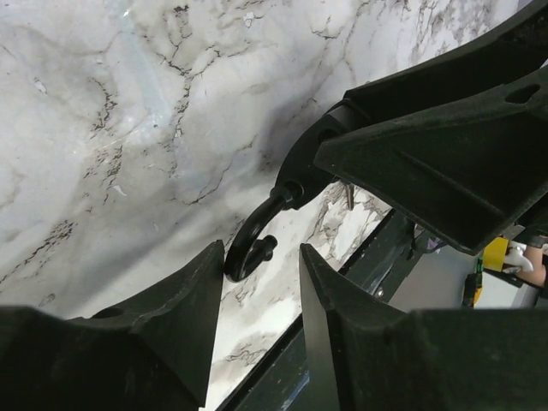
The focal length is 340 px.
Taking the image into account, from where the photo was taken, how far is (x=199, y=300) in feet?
0.34

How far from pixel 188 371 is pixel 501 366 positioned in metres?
0.08

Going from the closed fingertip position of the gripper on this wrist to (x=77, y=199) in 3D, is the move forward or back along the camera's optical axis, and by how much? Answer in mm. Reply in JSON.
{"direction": "back", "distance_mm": 20}

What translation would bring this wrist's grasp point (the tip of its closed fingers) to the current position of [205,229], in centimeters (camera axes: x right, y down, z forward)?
(-3.1, -0.8, 3.1)

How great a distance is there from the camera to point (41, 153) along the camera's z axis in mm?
117

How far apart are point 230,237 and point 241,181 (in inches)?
1.31

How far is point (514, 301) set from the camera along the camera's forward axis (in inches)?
90.75

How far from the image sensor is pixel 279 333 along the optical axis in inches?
10.39

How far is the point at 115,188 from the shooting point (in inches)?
5.47

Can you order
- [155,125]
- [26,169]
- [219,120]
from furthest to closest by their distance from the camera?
[219,120], [155,125], [26,169]

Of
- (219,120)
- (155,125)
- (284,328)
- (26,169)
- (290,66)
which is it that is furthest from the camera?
(284,328)

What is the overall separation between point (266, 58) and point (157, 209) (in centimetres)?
9.8

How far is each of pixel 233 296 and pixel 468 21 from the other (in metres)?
0.40

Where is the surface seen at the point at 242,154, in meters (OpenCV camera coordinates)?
(-0.018, -0.030, 0.185)

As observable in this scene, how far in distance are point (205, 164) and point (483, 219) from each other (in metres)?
0.13

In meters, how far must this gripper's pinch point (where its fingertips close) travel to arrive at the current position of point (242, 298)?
0.08

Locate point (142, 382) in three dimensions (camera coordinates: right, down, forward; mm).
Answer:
(-25, 32, 62)

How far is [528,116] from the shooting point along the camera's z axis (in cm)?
10.6

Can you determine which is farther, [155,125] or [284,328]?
[284,328]

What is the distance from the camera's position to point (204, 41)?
150 mm

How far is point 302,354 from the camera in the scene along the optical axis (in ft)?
0.99

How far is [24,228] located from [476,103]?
0.17 m

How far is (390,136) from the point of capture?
13.4 cm

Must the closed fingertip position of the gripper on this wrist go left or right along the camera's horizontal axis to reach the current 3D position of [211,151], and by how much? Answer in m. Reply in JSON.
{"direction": "left", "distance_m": 0.027}

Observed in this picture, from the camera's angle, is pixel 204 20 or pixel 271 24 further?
pixel 271 24

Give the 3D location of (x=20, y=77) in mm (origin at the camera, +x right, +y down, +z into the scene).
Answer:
(-83, -43, 107)

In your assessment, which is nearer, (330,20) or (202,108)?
(202,108)
